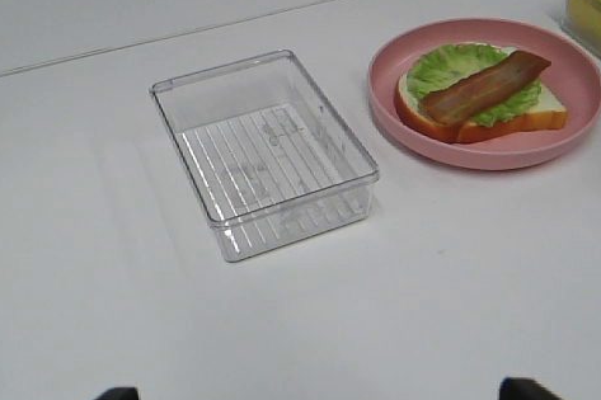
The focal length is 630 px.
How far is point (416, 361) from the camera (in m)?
0.414
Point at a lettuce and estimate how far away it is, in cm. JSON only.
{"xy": [449, 64], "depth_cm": 58.8}
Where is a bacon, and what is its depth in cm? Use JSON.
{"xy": [486, 89], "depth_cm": 54.5}
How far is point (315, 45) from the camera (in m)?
0.670
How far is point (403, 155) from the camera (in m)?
0.550
